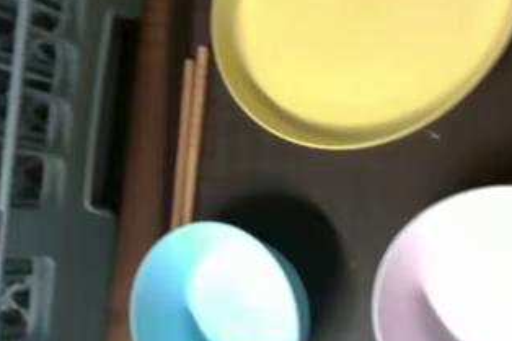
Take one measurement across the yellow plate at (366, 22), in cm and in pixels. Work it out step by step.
True span ≈ 17.4 cm
Opposite edges: (214, 44), (507, 44)
Span in the image = 507 − 214 = 293 px
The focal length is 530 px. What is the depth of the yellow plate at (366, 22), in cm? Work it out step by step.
Depth = focal length × true span / span in the image = 530 × 17.4 / 293 = 31.5 cm
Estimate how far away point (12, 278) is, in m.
0.35
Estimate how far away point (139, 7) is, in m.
0.41
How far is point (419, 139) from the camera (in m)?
0.30
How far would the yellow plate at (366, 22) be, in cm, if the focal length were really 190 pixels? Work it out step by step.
Depth = focal length × true span / span in the image = 190 × 17.4 / 293 = 11.3 cm
